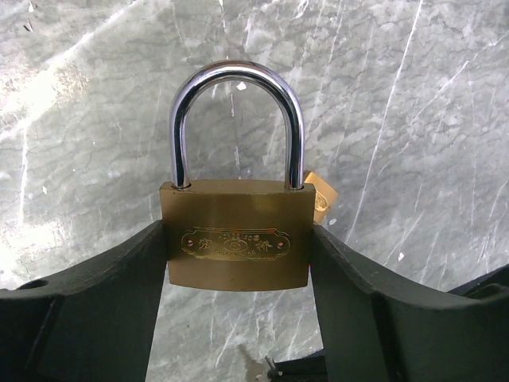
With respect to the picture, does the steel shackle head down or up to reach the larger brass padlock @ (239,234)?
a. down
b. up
a

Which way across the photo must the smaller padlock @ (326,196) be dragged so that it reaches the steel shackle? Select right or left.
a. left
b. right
a

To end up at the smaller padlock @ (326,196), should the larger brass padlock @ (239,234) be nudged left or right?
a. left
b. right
b

